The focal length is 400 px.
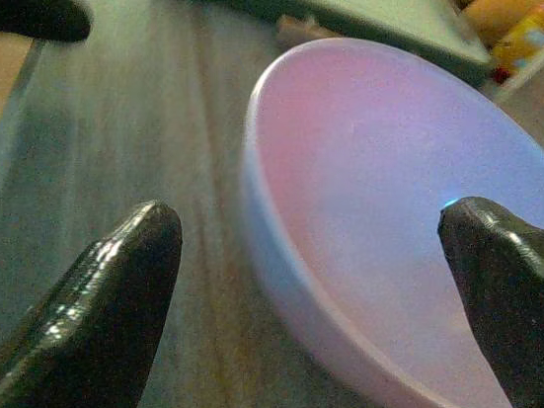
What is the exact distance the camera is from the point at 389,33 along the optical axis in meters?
0.276

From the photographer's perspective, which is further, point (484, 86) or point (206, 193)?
point (484, 86)

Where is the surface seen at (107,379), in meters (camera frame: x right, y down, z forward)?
(-0.026, 0.028, 0.065)

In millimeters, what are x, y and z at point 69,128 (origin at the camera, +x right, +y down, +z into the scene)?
(-78, -29, 156)

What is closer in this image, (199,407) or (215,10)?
(199,407)

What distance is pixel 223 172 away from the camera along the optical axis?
0.172 m

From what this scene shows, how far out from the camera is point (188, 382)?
12.2 centimetres

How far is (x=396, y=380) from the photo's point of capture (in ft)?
0.292

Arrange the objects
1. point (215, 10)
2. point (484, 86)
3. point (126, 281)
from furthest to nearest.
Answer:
point (484, 86) > point (215, 10) > point (126, 281)

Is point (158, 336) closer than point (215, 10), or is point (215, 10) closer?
point (158, 336)

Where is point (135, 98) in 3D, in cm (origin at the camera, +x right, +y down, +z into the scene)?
(-6.0, -4.7, 17.8)

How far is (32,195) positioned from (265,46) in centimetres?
15.4

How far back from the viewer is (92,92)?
17.1cm

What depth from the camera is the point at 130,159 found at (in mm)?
159

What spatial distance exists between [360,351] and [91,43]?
178 mm

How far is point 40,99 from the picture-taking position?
6.28 inches

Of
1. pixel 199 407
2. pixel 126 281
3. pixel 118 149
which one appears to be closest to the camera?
pixel 126 281

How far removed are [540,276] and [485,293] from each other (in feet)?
0.055

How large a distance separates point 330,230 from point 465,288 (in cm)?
8.1

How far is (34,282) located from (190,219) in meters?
0.053

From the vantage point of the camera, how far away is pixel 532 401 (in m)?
0.067

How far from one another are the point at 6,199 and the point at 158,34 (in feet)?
0.389

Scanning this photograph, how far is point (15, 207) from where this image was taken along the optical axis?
13.3cm
